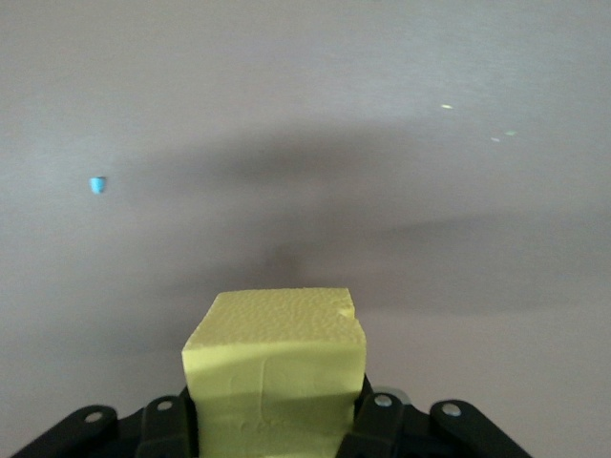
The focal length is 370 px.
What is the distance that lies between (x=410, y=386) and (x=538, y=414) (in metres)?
0.094

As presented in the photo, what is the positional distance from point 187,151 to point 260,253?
87 mm

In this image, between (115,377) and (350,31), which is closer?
(350,31)

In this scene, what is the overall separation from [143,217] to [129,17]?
0.433 ft

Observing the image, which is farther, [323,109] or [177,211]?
[177,211]

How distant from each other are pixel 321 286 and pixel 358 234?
4.7 cm

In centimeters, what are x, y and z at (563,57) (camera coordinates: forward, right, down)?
(20.5, 14.3, -9.7)

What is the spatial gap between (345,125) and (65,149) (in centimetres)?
20.2

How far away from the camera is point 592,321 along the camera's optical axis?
24.2cm

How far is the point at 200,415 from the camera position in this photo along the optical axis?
118mm

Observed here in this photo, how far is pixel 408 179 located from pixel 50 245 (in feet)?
0.910

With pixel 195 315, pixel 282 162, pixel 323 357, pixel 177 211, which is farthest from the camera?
pixel 195 315

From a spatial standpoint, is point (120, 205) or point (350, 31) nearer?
point (350, 31)

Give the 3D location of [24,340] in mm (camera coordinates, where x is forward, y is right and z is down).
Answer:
(321, -249, 96)

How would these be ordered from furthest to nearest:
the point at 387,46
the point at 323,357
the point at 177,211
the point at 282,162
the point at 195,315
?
the point at 195,315
the point at 177,211
the point at 282,162
the point at 387,46
the point at 323,357

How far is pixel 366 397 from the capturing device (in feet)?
0.382

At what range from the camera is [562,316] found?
244 millimetres

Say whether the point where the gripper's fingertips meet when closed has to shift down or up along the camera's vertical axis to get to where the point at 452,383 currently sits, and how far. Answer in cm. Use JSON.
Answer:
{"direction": "down", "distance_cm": 5.3}

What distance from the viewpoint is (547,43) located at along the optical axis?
0.204 metres

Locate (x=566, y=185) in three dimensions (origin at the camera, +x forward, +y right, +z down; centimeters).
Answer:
(22.3, 15.8, -2.7)

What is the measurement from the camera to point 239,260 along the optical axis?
0.270m

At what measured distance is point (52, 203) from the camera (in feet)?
0.917

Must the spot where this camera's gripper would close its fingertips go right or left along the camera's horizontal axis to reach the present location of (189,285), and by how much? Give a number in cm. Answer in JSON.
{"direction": "left", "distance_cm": 7.9}

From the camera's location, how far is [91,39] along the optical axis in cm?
24.1

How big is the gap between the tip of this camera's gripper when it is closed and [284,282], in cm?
10.8

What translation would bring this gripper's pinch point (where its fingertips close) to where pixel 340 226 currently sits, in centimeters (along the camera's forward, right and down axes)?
(8.8, 3.3, -6.2)

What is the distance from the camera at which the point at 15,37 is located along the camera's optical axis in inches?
9.76
